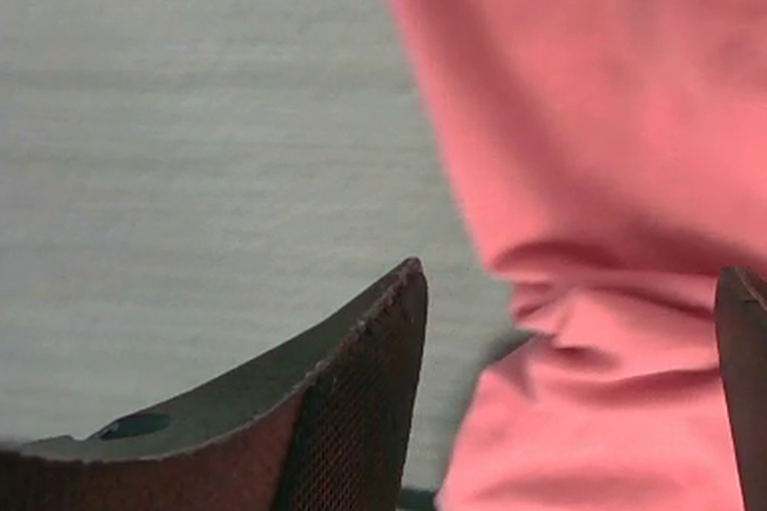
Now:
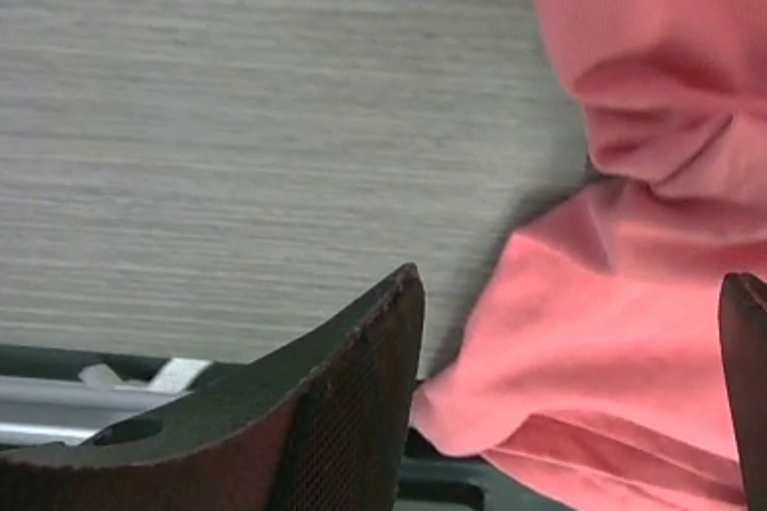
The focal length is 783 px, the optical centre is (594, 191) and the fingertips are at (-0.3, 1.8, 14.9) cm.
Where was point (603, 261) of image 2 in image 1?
[535, 397]
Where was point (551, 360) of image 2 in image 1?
[521, 474]
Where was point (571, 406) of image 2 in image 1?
out of view
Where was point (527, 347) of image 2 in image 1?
[499, 463]
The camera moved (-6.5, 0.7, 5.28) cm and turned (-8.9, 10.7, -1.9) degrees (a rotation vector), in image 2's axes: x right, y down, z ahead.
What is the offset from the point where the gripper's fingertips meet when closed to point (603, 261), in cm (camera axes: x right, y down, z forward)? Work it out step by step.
Same point in image 1: (535, 397)
Lens distortion: small
With the camera's turn undone = (535, 397) rotated by (8.9, -10.7, 1.9) degrees = (383, 271)
Disparity in x = 383 - 603 = -220 px
Pixels from centre = 383 - 594 = -211 px
Depth = (focal length * move right - pixels from centre * move ahead) / disparity = (783 * (-6.5) - (-211) * 5.28) / (-220) = (-5089.5 - (-1114.08)) / (-220) = -3975.42 / (-220) = 18.1 cm
Right of the camera = (x - centre x) * depth / focal length = (603 - 594) * 18.1 / 783 = 0.2 cm
Down from the camera = (y - centre y) * depth / focal length = (261 - 191) * 18.1 / 783 = 1.6 cm
Offset = (right, down, depth) - fingertips = (0.2, 1.6, 18.1) - (-0.3, 1.8, 14.9) = (0.5, -0.2, 3.2) cm
Would the fingertips close on that exact spot? no
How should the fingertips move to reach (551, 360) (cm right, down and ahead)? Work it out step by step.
Same point in image 1: (521, 474)
Lens distortion: small
With the camera's turn undone = (521, 474) rotated by (8.9, -10.7, 1.9) degrees = (368, 345)
Disparity in x = 368 - 551 = -183 px
Pixels from centre = 368 - 594 = -226 px
Depth = (focal length * move right - pixels from centre * move ahead) / disparity = (783 * (-6.5) - (-226) * 5.28) / (-183) = (-5089.5 - (-1193.28)) / (-183) = -3896.22 / (-183) = 21.3 cm
Right of the camera = (x - centre x) * depth / focal length = (551 - 594) * 21.3 / 783 = -1.2 cm
Down from the camera = (y - centre y) * depth / focal length = (360 - 191) * 21.3 / 783 = 4.6 cm
Offset = (right, down, depth) - fingertips = (-1.2, 4.6, 21.3) - (-0.3, 1.8, 14.9) = (-0.9, 2.8, 6.4) cm
Would the fingertips close on that exact spot? no
